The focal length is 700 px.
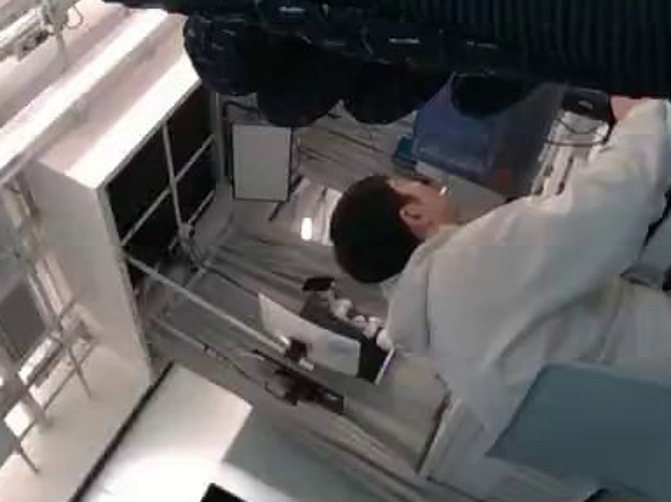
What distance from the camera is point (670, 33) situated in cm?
6.4

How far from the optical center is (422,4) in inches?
2.74

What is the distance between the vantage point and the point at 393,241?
4.340ft

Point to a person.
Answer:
(527, 276)

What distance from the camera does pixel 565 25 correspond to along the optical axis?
2.62 inches

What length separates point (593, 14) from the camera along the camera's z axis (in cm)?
6.5

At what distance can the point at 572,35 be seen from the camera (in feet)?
0.22
